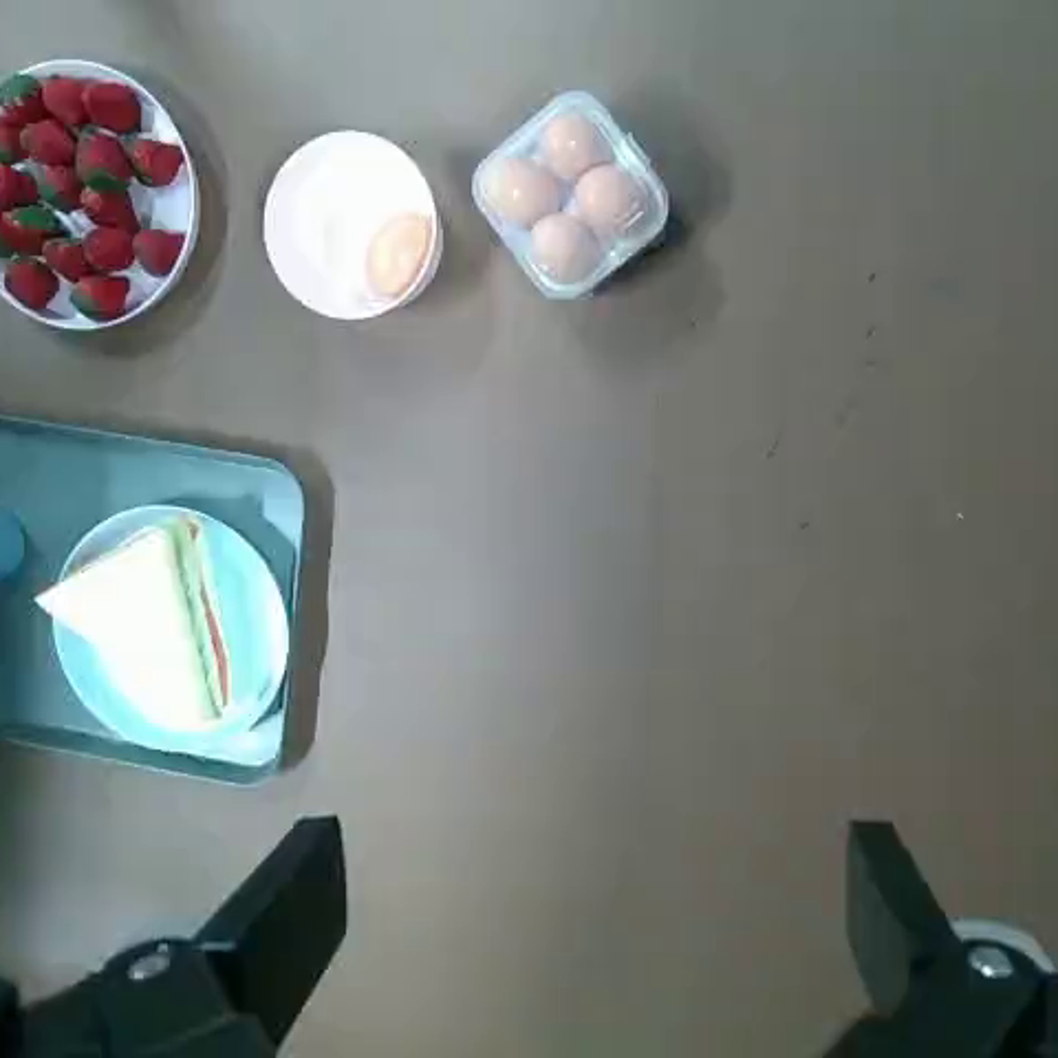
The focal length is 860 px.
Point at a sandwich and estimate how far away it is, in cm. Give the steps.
Position in the image: (144, 607)
Edge pixels: (111, 551), (214, 721)
Size in pixels = √((214 - 111)² + (721 - 551)²) = 199 px
Real size ≈ 13.5 cm
Distance = focal length · real size / size in pixels = 860 · 13.5 / 199 = 58.3 cm
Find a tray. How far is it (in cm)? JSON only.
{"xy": [60, 479], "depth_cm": 63.7}
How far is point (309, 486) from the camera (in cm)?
62.0
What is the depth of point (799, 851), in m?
0.610
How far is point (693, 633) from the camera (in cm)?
60.0
